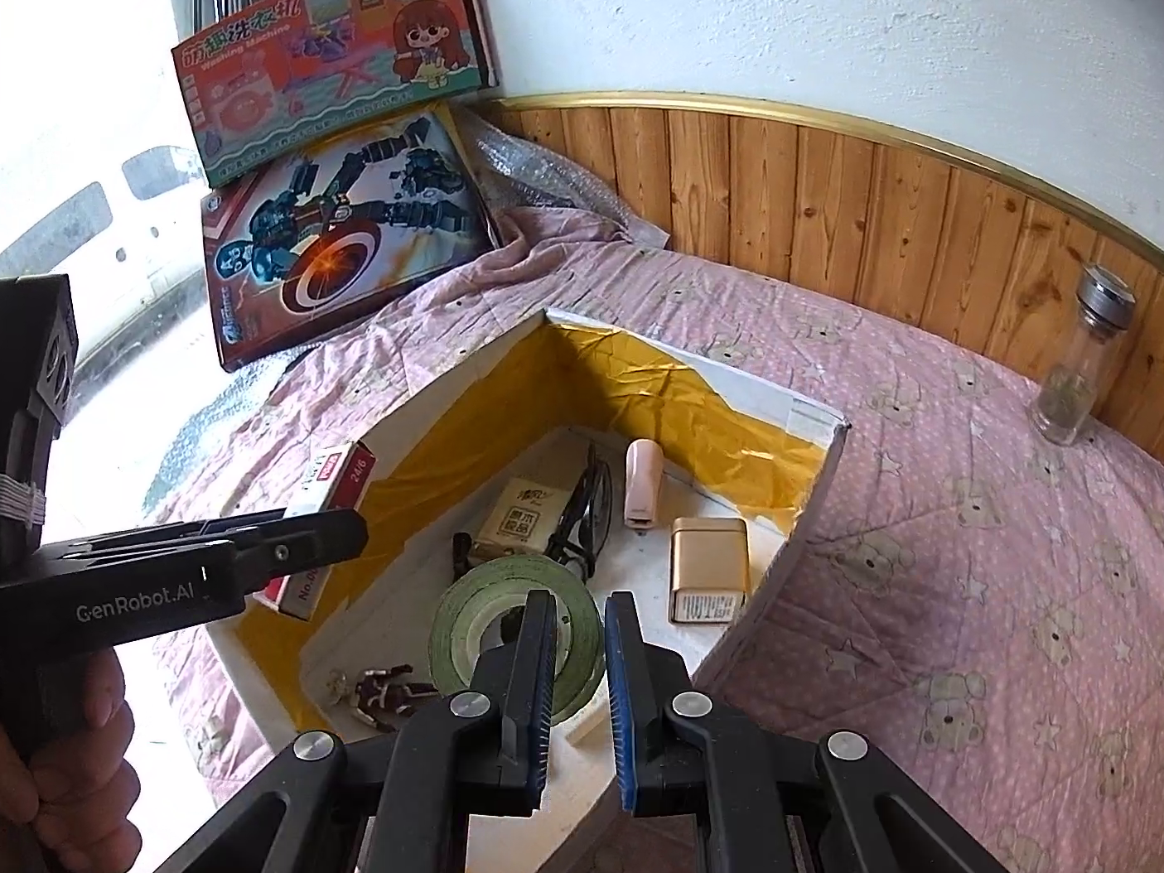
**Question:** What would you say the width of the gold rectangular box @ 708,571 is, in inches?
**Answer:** About 1.8 in

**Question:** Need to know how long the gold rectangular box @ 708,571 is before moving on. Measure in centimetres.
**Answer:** About 6.5 cm

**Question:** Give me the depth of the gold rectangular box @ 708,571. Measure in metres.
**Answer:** About 0.281 m

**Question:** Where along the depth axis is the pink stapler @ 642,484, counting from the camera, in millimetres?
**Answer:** About 345 mm

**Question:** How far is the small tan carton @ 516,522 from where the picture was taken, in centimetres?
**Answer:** About 34.4 cm

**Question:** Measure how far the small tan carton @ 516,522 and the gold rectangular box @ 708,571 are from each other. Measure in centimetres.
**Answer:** About 13.4 cm

